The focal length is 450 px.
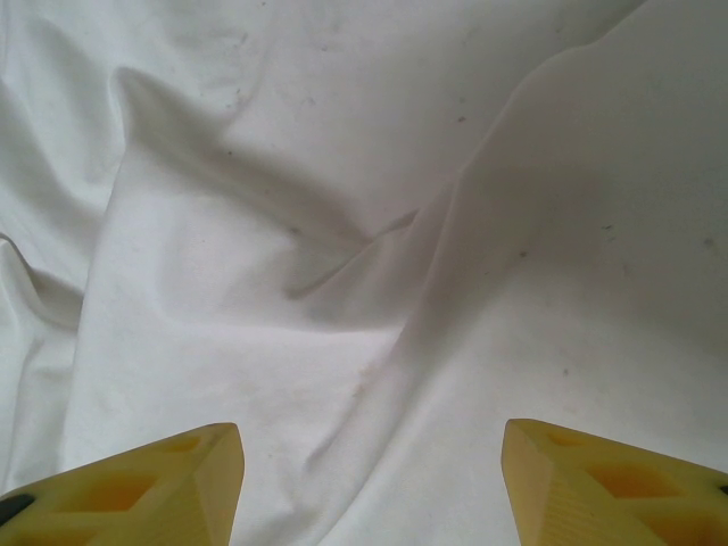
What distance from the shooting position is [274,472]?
0.173 m

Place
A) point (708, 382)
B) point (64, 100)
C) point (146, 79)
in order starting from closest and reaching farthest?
point (708, 382) → point (146, 79) → point (64, 100)

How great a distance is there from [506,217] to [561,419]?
0.202 feet

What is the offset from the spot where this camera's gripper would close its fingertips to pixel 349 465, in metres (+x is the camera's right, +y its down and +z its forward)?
(-0.007, 0.034, 0.065)

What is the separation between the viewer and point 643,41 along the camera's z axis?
121mm

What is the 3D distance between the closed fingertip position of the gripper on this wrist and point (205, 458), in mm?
34

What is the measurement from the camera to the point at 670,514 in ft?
0.191

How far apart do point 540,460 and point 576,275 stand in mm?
68

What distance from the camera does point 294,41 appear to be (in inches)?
6.73

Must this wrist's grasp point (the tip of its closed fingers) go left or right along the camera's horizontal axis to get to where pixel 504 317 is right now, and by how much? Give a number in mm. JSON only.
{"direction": "right", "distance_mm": 41}

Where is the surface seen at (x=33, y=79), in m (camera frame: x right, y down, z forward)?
(-0.189, -0.110, 0.248)

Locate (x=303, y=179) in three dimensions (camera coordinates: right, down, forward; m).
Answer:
(-0.024, -0.035, 0.168)

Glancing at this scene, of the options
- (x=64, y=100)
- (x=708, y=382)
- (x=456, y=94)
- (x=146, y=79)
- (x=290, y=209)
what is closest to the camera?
(x=708, y=382)

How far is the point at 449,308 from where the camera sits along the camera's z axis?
0.470 ft

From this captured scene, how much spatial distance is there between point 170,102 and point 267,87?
0.182 ft

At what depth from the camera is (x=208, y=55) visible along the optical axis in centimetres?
19.0

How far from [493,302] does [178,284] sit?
0.448 ft

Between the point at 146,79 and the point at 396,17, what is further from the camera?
the point at 146,79

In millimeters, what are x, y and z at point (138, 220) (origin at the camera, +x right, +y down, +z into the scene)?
(-108, -25, 208)

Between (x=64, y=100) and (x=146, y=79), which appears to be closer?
(x=146, y=79)

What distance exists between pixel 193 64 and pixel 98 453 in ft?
0.635

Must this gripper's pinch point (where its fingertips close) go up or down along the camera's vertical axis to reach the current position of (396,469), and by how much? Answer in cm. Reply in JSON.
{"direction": "down", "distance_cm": 3.1}

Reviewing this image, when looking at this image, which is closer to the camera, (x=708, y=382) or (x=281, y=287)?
(x=708, y=382)

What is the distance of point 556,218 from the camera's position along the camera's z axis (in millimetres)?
130

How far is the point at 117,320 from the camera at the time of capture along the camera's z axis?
21.4 cm

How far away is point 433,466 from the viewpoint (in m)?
0.145

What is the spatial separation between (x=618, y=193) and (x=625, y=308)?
32 millimetres
